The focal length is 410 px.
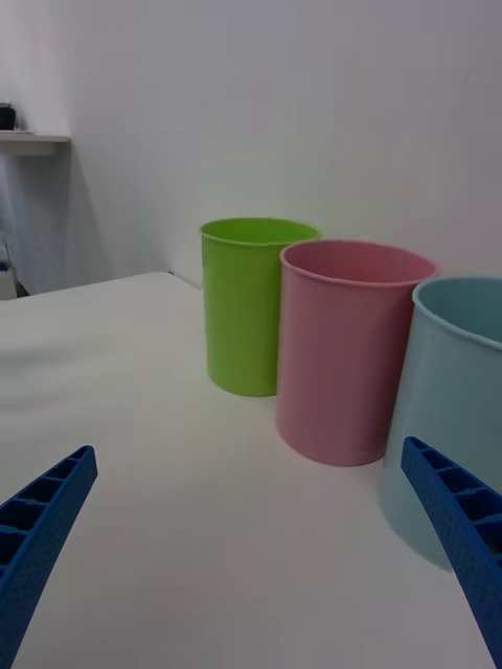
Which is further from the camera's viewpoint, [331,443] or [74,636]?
[331,443]

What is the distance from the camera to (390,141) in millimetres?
506

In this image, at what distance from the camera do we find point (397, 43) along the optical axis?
18.33 inches

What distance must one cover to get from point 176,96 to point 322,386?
729 mm

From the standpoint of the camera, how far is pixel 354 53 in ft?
1.676

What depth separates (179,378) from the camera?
0.630 metres

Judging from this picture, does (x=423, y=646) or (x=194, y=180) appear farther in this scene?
(x=194, y=180)

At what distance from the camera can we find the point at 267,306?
1.713ft

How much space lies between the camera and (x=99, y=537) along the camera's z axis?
38.1cm

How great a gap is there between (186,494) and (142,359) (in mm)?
303

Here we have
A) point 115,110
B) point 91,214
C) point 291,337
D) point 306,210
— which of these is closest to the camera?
point 291,337

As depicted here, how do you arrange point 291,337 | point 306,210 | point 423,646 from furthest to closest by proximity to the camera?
point 306,210 → point 291,337 → point 423,646

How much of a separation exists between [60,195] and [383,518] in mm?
1716

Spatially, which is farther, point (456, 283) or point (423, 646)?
point (456, 283)

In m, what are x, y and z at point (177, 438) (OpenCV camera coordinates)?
(-0.086, 0.125, 0.508)

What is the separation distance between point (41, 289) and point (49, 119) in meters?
1.081

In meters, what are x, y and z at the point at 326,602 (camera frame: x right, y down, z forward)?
(0.065, 0.217, 0.332)

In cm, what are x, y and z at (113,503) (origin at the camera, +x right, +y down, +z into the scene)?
(-13.6, 16.9, 41.7)

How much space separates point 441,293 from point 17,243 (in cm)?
278.1

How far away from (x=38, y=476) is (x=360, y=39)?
2.098 feet

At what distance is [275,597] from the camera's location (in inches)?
13.17

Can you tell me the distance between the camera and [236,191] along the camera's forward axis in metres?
0.775

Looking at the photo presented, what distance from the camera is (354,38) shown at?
50.5cm
